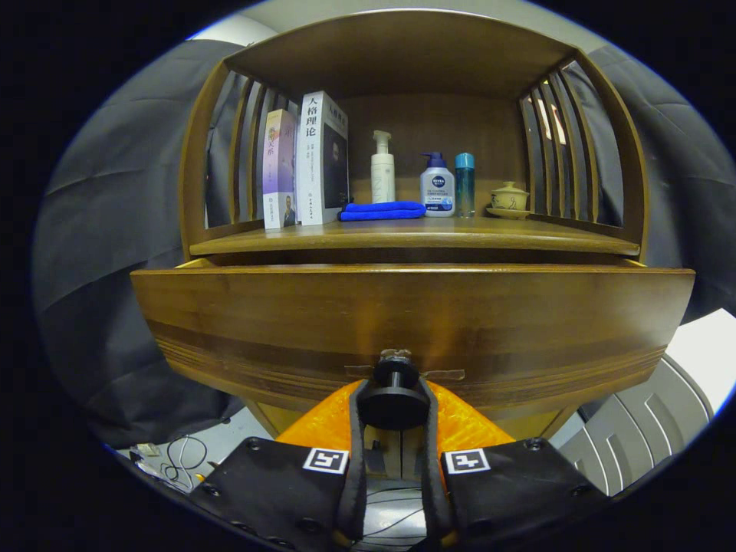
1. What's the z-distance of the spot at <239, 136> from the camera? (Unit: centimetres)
30.5 centimetres
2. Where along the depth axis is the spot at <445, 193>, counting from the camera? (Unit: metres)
0.394 metres
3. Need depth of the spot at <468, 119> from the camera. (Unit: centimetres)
42.3 centimetres
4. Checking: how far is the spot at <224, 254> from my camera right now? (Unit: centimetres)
26.6 centimetres
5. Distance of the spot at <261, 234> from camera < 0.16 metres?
no
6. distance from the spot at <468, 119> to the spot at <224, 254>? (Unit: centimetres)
56.0 centimetres
